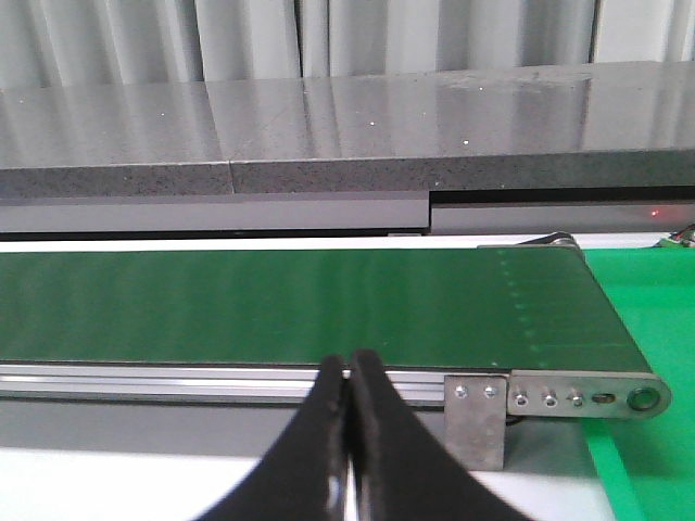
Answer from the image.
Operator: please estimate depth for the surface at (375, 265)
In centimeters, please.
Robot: 41.7 cm
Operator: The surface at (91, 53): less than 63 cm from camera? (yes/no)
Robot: no
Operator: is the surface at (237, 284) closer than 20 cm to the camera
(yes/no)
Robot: no
